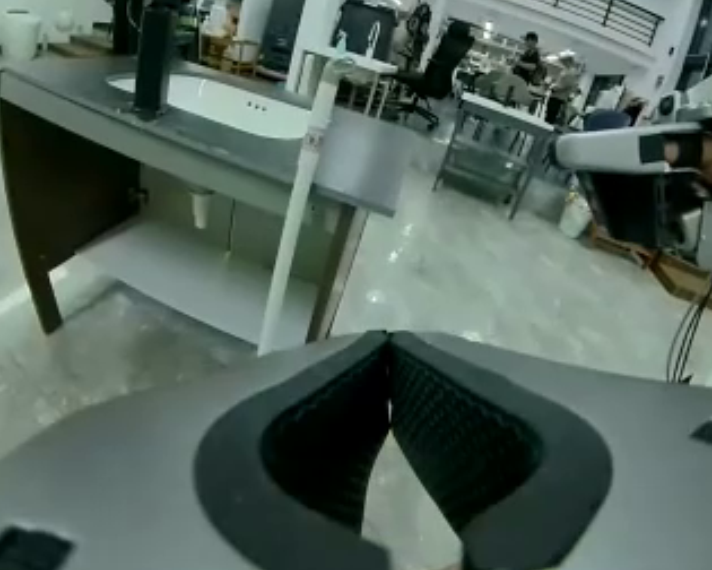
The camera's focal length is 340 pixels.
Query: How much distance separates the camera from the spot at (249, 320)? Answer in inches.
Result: Maybe 36.1 inches.
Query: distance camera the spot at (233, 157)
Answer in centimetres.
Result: The depth is 39.6 centimetres.
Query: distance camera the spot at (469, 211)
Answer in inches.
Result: Around 93.0 inches.
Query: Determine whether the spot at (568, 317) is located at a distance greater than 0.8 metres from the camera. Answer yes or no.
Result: yes
